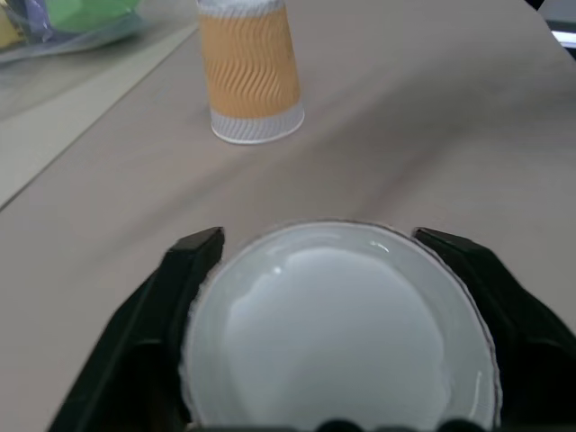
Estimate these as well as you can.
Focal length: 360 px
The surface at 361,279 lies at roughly 7 centimetres from the camera.
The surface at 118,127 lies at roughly 26 centimetres from the camera.
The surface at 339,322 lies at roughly 7 centimetres from the camera.
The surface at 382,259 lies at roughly 7 centimetres from the camera.
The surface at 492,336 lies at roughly 6 centimetres from the camera.
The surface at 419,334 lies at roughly 7 centimetres from the camera.
